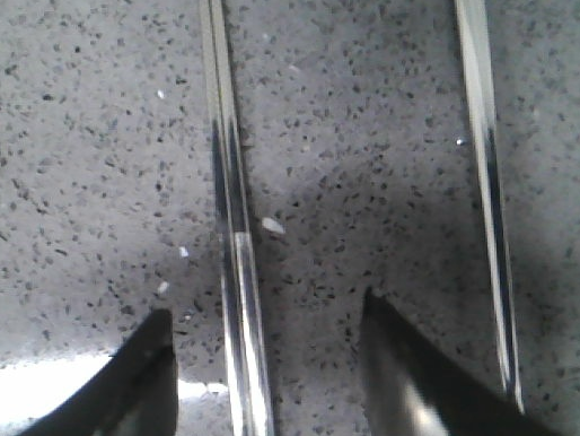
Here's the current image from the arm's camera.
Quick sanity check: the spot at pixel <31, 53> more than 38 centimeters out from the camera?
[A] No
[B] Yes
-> A
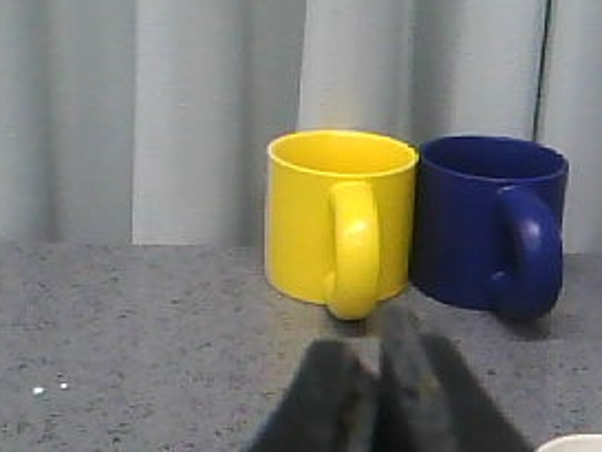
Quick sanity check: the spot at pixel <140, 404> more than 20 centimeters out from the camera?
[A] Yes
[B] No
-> A
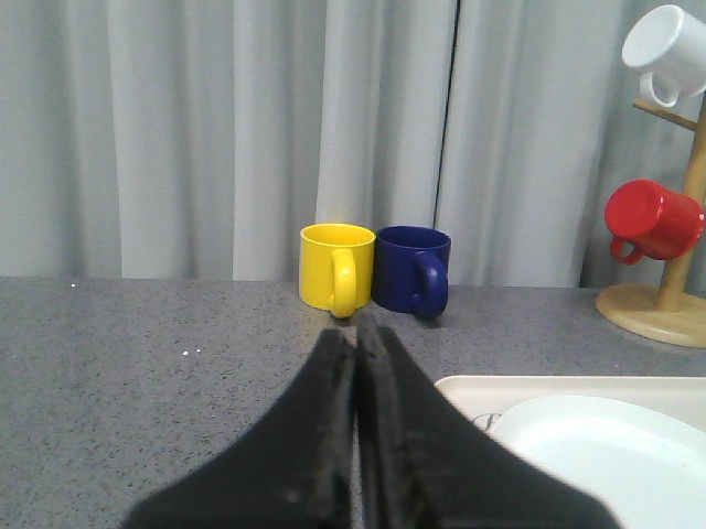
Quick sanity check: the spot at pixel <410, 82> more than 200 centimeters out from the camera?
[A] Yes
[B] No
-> B
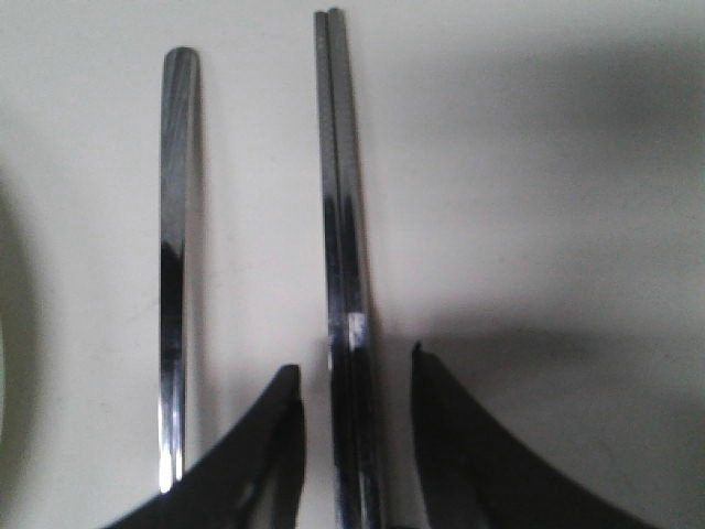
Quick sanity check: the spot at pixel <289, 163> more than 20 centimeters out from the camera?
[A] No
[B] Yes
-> A
